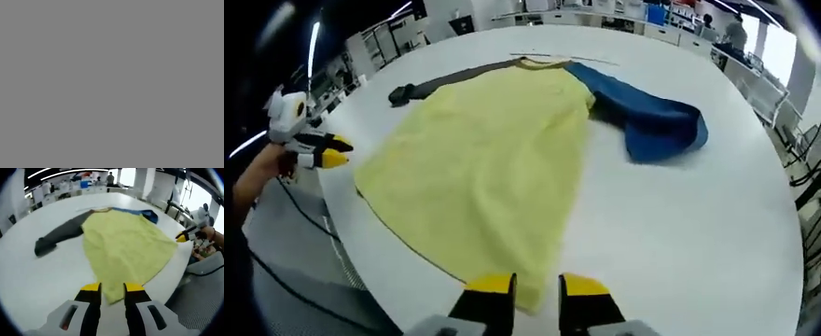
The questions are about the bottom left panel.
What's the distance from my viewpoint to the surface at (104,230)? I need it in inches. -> 10.8 in.
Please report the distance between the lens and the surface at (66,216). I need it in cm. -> 34.8 cm.
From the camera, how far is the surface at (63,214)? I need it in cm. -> 36.5 cm.
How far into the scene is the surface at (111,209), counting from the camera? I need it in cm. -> 42.3 cm.
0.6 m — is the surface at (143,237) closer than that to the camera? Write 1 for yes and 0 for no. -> 1
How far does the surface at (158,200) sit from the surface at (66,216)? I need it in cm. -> 478.8 cm.
